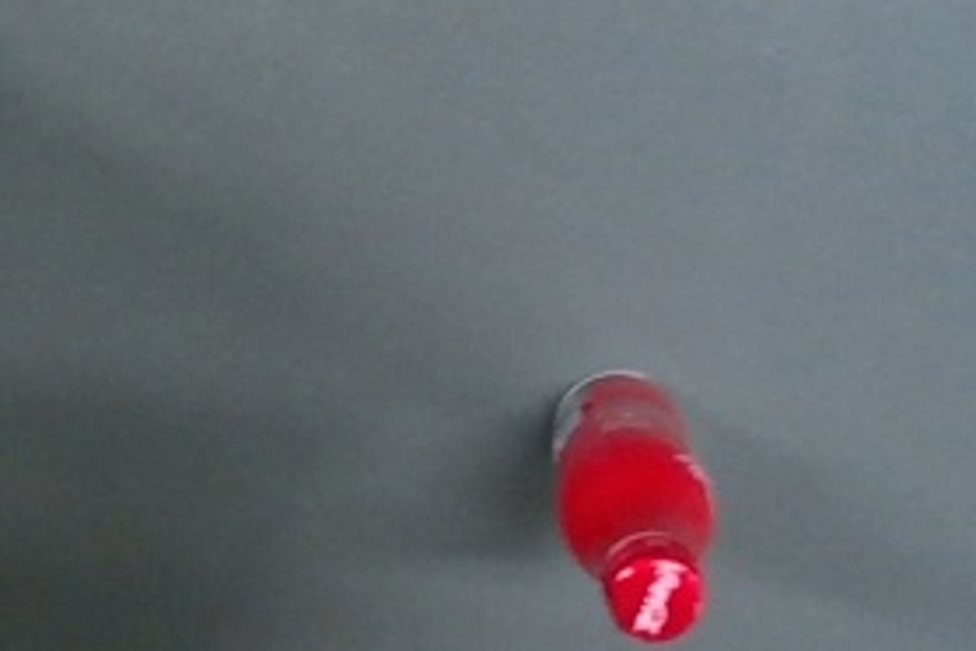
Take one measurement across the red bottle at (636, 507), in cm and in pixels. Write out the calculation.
Real size ≈ 5.2 cm
Edges: (557, 507), (715, 507)
Size in pixels = 715 − 557 = 158 px
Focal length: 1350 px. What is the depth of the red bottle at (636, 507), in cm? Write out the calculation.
Distance = focal length × real size ÷ size in pixels = 1350 × 5.2 ÷ 158 = 44.4 cm
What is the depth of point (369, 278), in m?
0.551
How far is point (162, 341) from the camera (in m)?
0.564
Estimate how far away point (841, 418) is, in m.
0.559
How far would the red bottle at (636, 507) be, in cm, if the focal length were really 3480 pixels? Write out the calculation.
Distance = focal length × real size ÷ size in pixels = 3480 × 5.2 ÷ 158 = 114.5 cm
